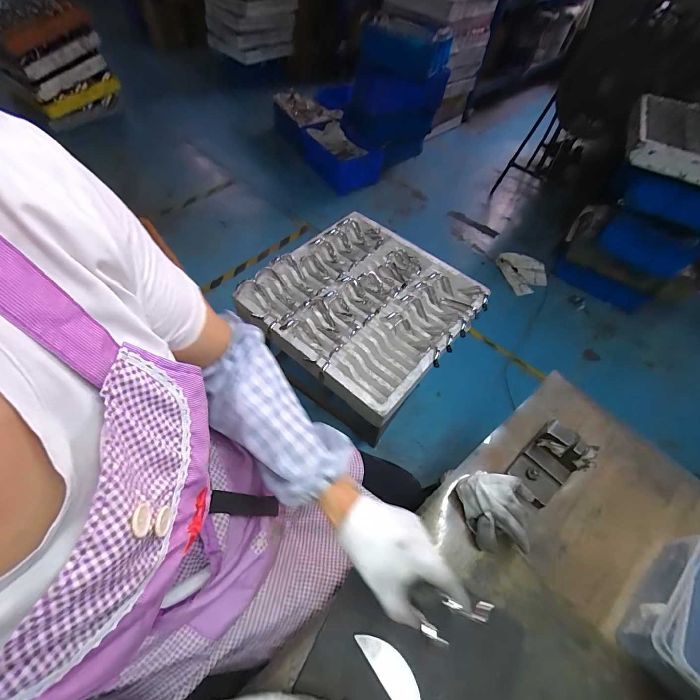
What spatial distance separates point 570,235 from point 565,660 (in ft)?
6.888

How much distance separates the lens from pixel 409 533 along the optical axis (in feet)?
1.081

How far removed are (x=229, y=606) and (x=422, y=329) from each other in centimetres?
78.0

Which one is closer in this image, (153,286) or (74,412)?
(74,412)

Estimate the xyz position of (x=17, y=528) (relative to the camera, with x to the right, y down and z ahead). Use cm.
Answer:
(-17.5, 9.4, 18.0)

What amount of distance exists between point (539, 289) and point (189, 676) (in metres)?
2.209

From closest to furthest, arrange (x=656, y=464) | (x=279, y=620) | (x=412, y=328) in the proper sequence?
(x=279, y=620), (x=656, y=464), (x=412, y=328)

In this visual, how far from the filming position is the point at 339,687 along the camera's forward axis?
0.362 metres

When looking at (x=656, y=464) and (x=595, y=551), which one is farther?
(x=656, y=464)

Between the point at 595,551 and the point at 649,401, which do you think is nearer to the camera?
the point at 595,551

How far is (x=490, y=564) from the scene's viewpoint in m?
0.446

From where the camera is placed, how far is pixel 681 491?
517 millimetres

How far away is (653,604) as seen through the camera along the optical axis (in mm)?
417

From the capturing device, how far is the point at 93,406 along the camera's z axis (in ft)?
0.705

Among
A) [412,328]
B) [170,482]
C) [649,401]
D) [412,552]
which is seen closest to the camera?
[170,482]

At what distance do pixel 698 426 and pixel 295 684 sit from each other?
2.216 meters

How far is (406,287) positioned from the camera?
3.433ft

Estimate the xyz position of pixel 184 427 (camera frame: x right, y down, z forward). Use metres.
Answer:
(-0.135, 0.063, 0.281)

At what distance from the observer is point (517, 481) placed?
444mm

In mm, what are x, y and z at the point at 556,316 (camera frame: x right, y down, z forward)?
(1167, -186, 1931)

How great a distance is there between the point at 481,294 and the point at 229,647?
1003 millimetres

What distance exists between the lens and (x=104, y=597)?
0.679ft

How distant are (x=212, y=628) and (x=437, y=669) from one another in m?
0.257
